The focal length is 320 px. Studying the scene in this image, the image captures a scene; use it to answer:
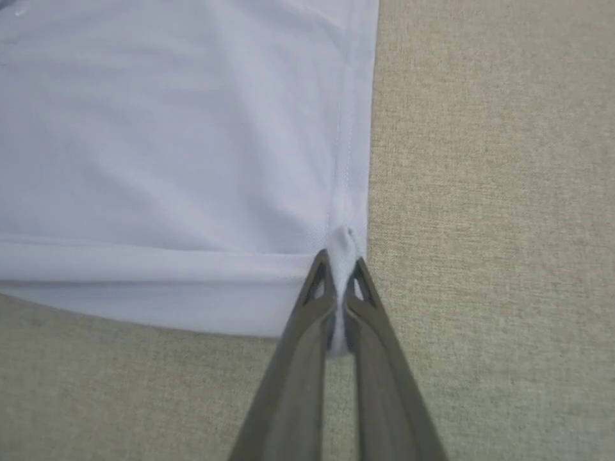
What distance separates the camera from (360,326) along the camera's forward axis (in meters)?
0.075

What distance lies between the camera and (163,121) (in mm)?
182

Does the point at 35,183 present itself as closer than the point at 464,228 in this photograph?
No

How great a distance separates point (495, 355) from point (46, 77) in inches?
11.83

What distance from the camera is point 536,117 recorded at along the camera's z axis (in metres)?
0.157

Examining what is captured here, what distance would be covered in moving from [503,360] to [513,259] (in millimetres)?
42

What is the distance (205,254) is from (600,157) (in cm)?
19.5

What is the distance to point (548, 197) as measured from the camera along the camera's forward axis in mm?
138

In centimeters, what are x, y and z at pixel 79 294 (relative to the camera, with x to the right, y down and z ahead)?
(-10.7, 3.0, 15.3)

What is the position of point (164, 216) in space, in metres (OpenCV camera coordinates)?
(-0.069, -0.007, 0.157)

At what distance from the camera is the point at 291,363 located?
66 mm

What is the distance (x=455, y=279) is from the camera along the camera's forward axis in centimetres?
13.0

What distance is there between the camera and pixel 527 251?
130mm

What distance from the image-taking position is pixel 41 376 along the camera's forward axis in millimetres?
146

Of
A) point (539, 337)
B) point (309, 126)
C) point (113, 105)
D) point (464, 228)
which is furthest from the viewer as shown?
point (113, 105)

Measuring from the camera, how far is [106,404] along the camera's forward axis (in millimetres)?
136

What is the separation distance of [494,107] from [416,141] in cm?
4.9

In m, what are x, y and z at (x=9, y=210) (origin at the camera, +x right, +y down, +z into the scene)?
(-0.158, -0.011, 0.171)

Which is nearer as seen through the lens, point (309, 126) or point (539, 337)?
point (539, 337)

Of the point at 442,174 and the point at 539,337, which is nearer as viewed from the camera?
the point at 539,337

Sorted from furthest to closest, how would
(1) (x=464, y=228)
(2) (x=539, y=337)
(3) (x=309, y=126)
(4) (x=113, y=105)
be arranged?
1. (4) (x=113, y=105)
2. (3) (x=309, y=126)
3. (1) (x=464, y=228)
4. (2) (x=539, y=337)

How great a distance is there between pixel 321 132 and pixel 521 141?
0.331ft

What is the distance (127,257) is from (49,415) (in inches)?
2.91
